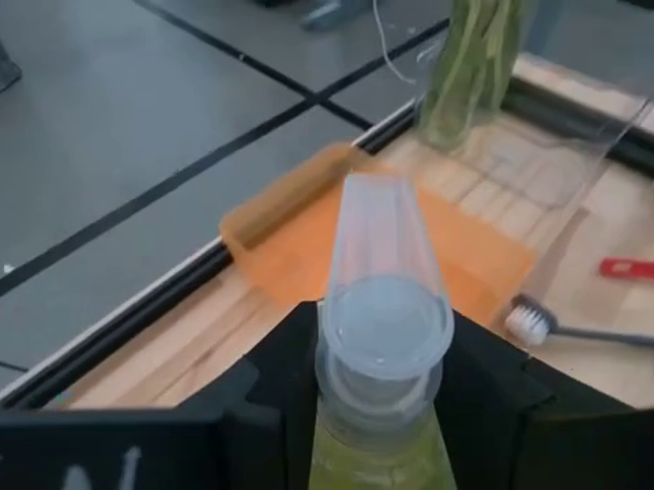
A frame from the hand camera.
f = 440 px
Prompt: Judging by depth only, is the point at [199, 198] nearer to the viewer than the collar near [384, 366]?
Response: no

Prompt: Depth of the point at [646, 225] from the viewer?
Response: 20.7 inches

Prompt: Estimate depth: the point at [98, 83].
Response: 86.6 inches

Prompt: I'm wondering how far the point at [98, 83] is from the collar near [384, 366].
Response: 100.2 inches

